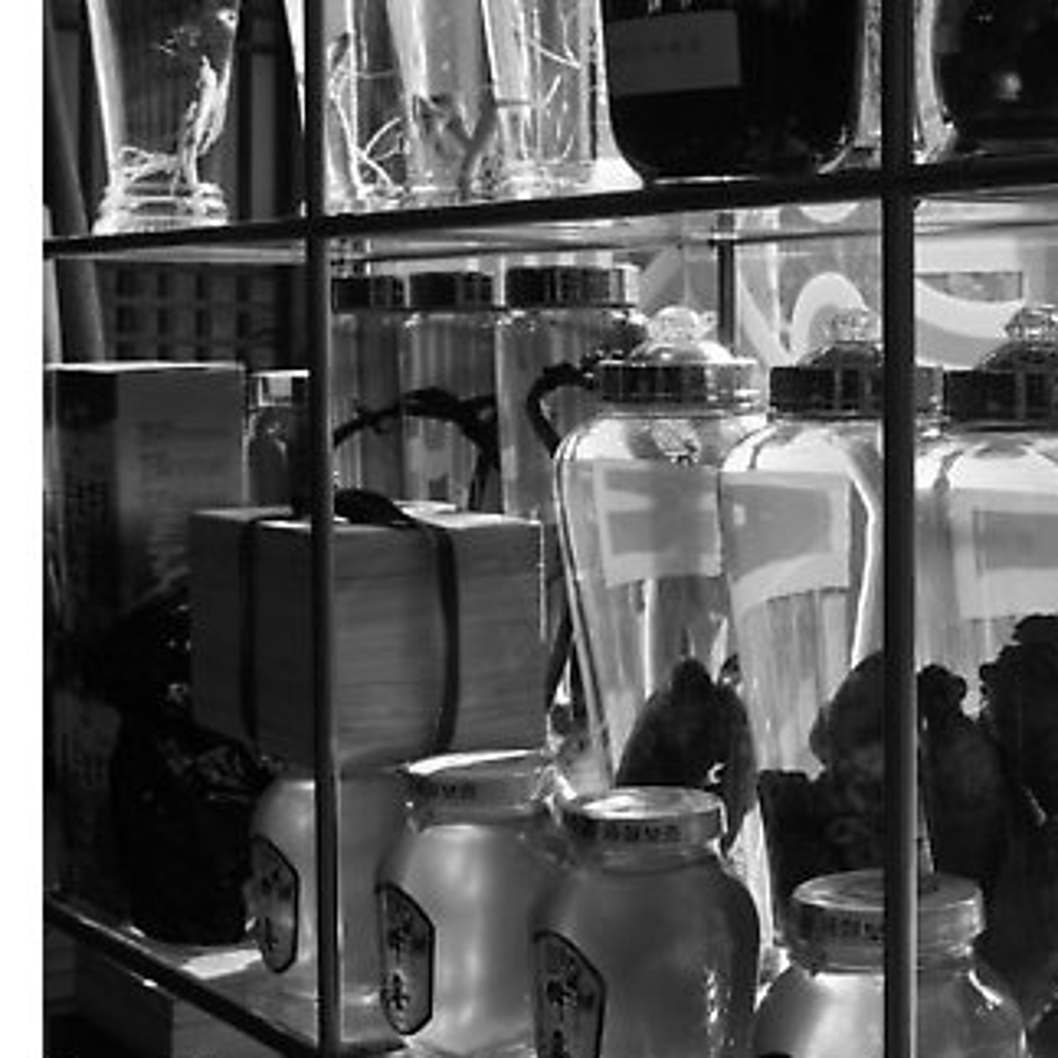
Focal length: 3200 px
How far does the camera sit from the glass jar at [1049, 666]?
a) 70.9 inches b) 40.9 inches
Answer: a
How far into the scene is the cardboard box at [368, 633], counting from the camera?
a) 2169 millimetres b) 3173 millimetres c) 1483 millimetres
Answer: a
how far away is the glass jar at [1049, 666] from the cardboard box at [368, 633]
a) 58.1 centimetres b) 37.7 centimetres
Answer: a
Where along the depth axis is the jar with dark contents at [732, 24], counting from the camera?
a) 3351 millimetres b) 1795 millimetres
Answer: b
